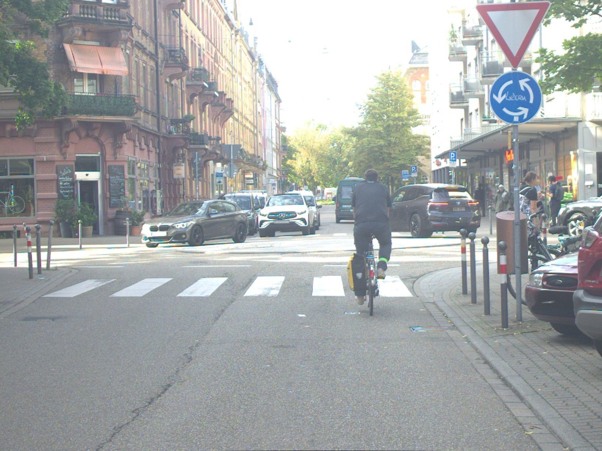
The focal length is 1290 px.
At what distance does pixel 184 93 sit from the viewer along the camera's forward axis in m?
66.0

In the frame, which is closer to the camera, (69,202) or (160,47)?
(69,202)

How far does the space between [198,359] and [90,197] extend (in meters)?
36.6

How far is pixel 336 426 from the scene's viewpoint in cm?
860

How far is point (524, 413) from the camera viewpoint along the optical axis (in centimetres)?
908

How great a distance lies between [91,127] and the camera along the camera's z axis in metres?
48.8

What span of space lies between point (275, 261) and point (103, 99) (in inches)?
894

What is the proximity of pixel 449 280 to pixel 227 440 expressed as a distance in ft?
46.1

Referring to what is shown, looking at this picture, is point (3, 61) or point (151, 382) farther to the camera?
point (3, 61)

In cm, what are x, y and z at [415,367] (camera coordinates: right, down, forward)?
(102, 126, 1146)

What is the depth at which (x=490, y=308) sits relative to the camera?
16529 mm

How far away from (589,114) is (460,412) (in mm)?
34596

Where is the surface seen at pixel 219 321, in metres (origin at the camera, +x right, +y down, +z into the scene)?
(-0.98, 1.15, 15.58)

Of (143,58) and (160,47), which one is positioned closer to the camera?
(143,58)

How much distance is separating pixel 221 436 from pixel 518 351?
4899 mm

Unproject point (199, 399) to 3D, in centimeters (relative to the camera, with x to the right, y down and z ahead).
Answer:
(-76, 131, 976)

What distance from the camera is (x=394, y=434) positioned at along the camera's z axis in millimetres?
8199

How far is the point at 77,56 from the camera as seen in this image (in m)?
48.3

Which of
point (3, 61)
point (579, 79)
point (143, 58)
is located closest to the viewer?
point (579, 79)

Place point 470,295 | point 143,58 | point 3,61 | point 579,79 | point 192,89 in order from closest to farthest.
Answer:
1. point 470,295
2. point 579,79
3. point 3,61
4. point 143,58
5. point 192,89

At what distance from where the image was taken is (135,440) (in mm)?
8083

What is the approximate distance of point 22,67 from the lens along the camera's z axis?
4390cm

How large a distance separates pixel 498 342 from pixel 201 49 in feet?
206
